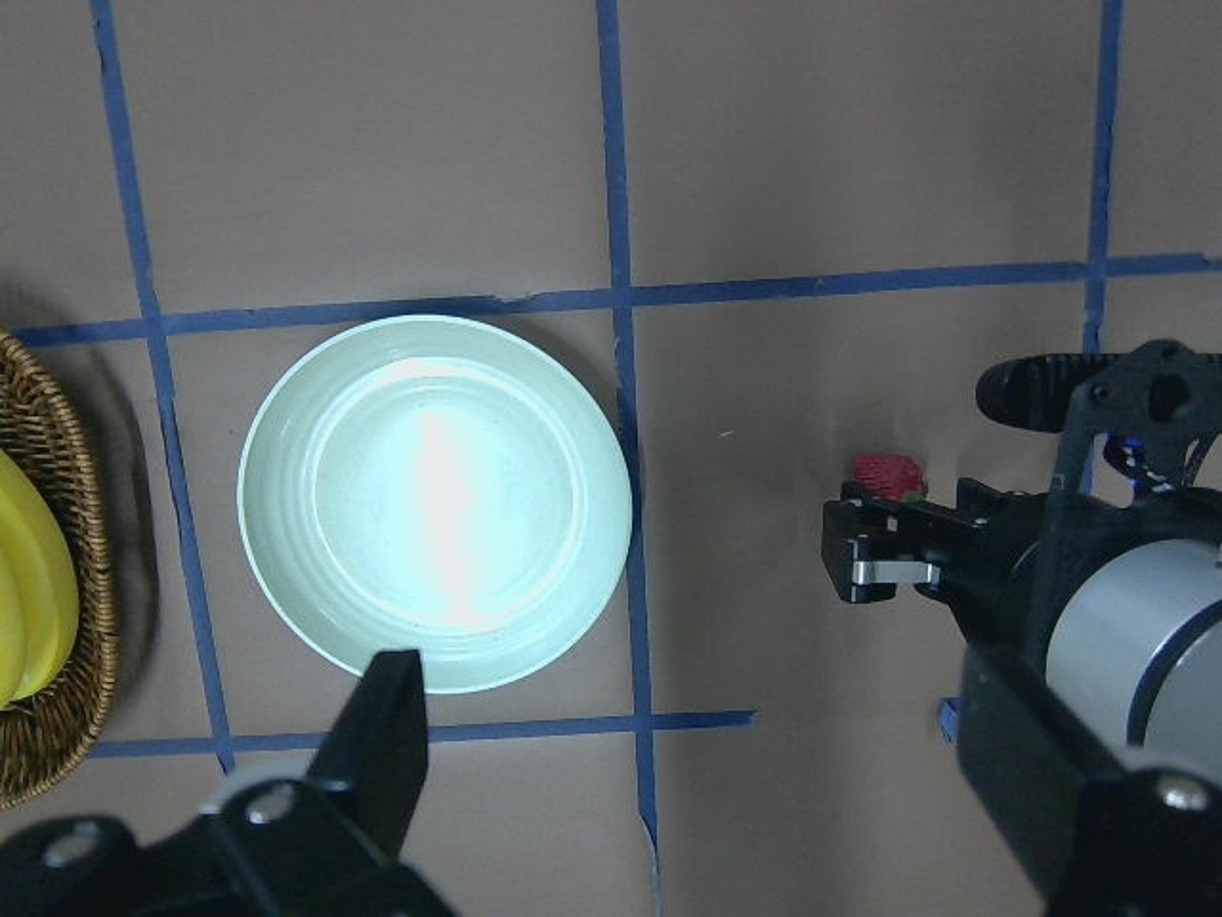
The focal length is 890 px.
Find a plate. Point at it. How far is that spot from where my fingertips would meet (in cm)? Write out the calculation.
Where the fingertips would meet: at (690, 672), depth ≈ 15.9 cm
Plate: at (434, 497), depth ≈ 46.6 cm
Forward = object depth − fingertip depth = 46.6 − 15.9 = 30.7 cm
Right of the fingertips ≈ -11.2 cm
Down from the fingertips ≈ -1.7 cm
Distance = √(forward² + right² + down²) = √(30.7² + (-11.2)² + (-1.7)²) = 32.7 cm
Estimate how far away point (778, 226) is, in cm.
44.4
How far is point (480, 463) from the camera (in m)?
0.462
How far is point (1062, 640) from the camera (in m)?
0.259
